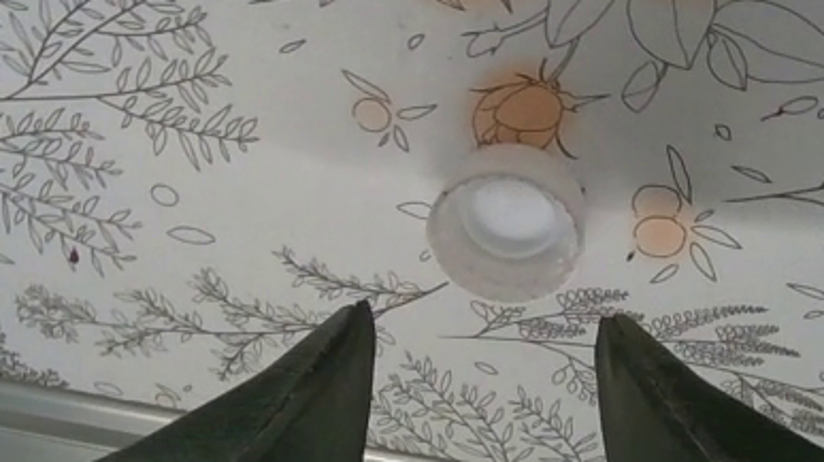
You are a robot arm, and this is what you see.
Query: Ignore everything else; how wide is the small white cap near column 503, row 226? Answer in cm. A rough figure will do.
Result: Probably around 3 cm.
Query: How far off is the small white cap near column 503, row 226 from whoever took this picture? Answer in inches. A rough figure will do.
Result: Close to 7 in.
